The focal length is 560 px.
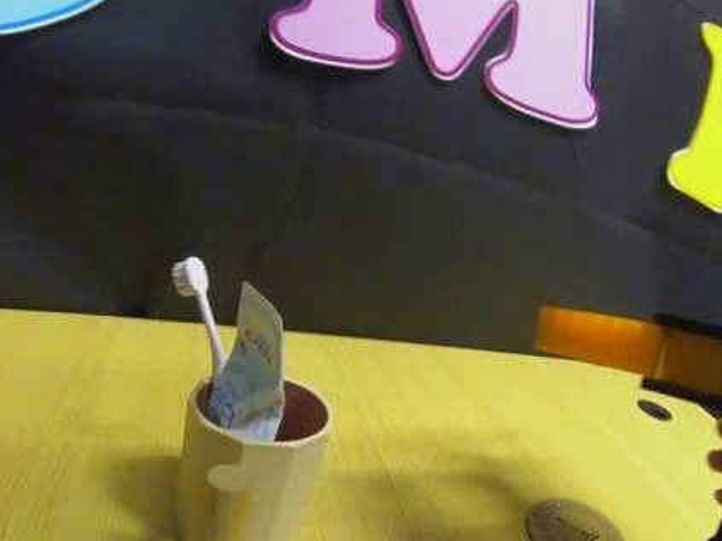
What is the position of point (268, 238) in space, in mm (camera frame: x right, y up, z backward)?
(-88, 36, -530)

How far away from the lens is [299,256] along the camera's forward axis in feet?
1.799

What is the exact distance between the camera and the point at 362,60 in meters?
0.470

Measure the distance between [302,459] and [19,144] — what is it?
0.404 meters

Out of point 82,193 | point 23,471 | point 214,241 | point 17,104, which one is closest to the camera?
point 23,471

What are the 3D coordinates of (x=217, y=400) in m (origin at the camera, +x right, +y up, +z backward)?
(-0.071, -0.074, -0.260)

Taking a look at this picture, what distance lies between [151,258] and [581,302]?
0.518m

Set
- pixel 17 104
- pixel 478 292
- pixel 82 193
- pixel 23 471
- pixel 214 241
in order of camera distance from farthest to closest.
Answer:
pixel 478 292 → pixel 214 241 → pixel 82 193 → pixel 17 104 → pixel 23 471

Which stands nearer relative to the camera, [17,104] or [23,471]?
[23,471]

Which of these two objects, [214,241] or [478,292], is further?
[478,292]

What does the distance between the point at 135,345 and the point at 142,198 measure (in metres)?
0.162

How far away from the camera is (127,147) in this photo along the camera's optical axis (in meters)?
0.451

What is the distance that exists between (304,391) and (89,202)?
1.049ft

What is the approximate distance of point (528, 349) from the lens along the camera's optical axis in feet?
2.258

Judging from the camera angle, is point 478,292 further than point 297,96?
Yes

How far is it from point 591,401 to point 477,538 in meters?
0.339

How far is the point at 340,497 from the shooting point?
0.340m

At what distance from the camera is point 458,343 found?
0.654 meters

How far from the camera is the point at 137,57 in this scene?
0.415m

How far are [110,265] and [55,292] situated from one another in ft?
0.235

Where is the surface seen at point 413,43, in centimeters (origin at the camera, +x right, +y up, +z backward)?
(6.6, 23.9, -47.5)

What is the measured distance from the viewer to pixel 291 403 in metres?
0.291

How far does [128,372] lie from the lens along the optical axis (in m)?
0.433
